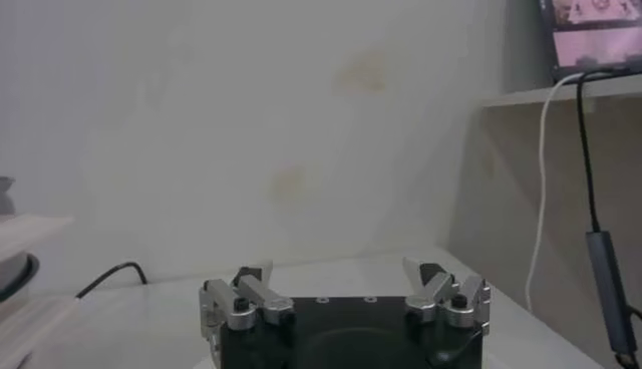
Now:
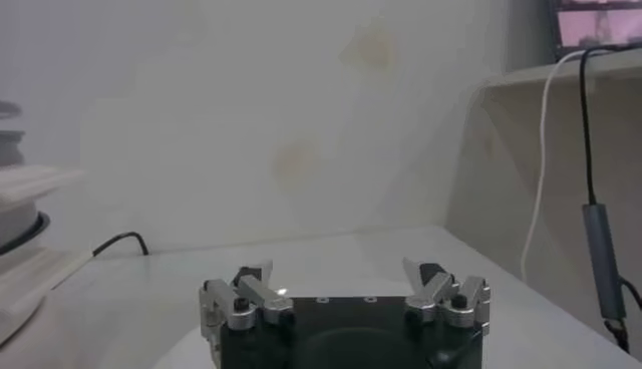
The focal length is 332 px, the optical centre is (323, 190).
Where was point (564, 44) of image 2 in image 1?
[561, 65]
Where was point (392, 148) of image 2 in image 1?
[391, 171]
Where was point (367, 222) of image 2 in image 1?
[368, 245]
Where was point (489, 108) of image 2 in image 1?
[488, 128]
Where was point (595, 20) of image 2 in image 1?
[591, 40]
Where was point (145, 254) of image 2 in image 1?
[144, 283]
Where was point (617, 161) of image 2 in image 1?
[621, 178]
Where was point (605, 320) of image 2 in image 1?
[615, 353]
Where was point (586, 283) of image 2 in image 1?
[595, 303]
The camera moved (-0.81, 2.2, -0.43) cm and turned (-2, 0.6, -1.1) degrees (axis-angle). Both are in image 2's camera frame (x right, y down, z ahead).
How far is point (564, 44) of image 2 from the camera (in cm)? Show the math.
Match in image 1: (561, 65)
Lens distortion: small
Corrected for the turn = (561, 65) rotated by (2, -0.6, 1.1) degrees = (561, 57)
Parallax in y = 57 − 44 = 13 px
Pixels from centre = 57 − 190 = -133 px
Depth = (focal length × move down − pixels from centre × move ahead) / parallax = (332 × 2.2 − (-133) × (-0.43)) / 13 = (730.4 − 57.19) / 13 = 673.21 / 13 = 51.8 cm
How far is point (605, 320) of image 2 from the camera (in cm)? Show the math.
Match in image 1: (615, 353)
Lens distortion: small
Corrected for the turn = (615, 353) rotated by (2, -0.6, 1.1) degrees = (601, 343)
Parallax in y = 343 − 320 = 23 px
Pixels from centre = 343 − 190 = 153 px
Depth = (focal length × move down − pixels from centre × move ahead) / parallax = (332 × 2.2 − 153 × (-0.43)) / 23 = (730.4 − (-65.79)) / 23 = 796.19 / 23 = 34.6 cm
